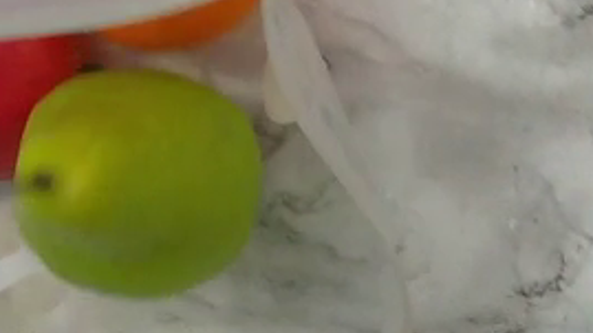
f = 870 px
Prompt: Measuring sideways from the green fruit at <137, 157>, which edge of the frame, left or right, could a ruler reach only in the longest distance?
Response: Right.

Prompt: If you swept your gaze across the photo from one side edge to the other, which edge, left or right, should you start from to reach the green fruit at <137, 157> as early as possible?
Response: Left.

